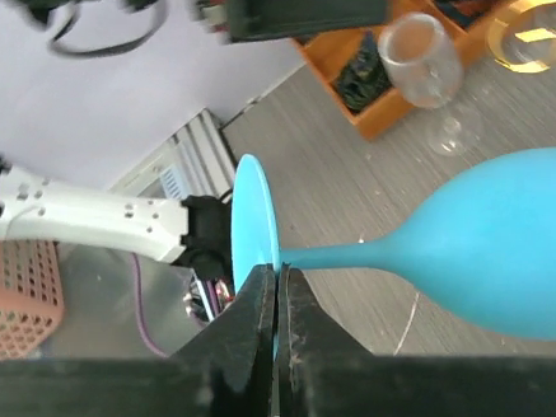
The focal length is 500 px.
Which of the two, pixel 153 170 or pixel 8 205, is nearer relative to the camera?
pixel 8 205

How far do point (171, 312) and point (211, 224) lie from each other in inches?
8.78

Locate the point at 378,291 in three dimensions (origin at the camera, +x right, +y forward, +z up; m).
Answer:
(0.119, 0.586, -0.098)

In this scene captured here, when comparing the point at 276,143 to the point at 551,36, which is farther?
the point at 276,143

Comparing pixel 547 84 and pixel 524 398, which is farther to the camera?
pixel 547 84

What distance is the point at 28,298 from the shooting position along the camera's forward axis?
77.2 centimetres

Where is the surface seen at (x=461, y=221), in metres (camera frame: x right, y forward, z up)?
(0.065, 0.177, -0.005)

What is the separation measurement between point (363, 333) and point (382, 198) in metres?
0.17

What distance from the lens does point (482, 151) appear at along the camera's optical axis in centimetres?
58.3

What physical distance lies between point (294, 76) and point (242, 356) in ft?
2.47

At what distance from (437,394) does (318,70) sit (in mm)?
734

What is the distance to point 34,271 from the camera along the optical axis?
2.720 ft

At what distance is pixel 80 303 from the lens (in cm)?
85.1

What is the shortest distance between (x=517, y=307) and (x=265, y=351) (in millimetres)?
123

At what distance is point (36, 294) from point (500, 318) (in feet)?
2.55

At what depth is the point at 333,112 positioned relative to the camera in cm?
72.3

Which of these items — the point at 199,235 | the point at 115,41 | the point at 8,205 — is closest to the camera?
the point at 8,205

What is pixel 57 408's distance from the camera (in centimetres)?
3.3

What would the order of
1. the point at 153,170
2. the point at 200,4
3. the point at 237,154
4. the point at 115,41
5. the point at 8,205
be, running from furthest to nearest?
the point at 153,170 → the point at 237,154 → the point at 115,41 → the point at 8,205 → the point at 200,4

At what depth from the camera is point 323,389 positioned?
0.03 metres

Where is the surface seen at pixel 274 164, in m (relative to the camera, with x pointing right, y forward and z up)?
(-0.005, 0.746, 0.065)

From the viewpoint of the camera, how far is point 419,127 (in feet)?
2.10

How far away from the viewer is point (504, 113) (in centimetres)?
58.7
